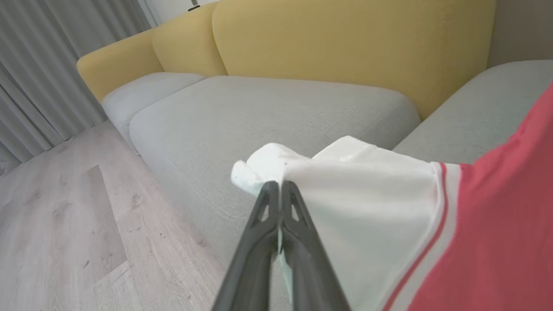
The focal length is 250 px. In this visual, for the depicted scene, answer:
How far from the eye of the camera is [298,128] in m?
0.568

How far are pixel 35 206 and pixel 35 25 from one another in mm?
1919

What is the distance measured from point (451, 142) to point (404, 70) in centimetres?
34.1

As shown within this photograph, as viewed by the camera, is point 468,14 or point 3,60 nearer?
point 468,14

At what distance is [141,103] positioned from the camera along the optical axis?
131.8 cm

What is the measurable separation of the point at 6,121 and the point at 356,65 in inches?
129.81

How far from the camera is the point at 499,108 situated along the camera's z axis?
40.2 cm

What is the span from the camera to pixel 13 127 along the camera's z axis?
94.75 inches

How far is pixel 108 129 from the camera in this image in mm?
2508

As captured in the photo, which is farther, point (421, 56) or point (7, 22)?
point (7, 22)

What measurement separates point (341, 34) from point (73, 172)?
2.057m

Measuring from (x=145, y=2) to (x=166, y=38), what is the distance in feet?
4.117

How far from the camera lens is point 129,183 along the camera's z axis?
4.609 feet

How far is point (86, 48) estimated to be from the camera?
2.637 metres

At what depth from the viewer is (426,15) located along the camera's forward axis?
550 mm

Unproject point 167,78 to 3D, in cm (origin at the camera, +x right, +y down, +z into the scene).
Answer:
(-72.5, -51.4, 170.6)

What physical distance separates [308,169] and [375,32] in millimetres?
649

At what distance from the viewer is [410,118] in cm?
59.9

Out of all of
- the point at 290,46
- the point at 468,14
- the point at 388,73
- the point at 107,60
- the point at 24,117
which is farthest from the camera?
the point at 24,117

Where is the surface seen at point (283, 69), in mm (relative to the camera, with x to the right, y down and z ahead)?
(28, -341, 1019)

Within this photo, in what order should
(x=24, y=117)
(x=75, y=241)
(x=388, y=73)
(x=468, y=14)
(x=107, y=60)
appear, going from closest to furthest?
1. (x=468, y=14)
2. (x=388, y=73)
3. (x=75, y=241)
4. (x=107, y=60)
5. (x=24, y=117)

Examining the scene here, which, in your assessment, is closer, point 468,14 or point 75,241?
point 468,14

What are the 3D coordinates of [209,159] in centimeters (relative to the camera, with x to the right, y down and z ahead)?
(-15.6, 1.0, 58.7)
